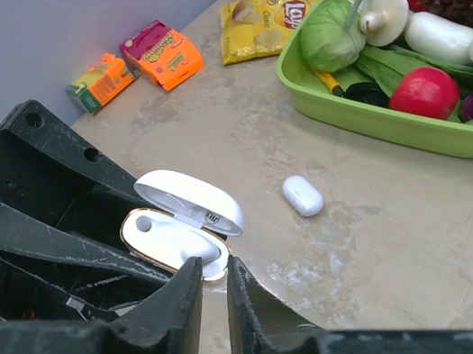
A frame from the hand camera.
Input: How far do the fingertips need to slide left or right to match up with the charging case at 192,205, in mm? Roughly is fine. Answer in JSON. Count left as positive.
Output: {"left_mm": 9}
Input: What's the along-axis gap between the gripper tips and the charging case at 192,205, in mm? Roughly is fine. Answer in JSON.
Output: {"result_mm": 25}
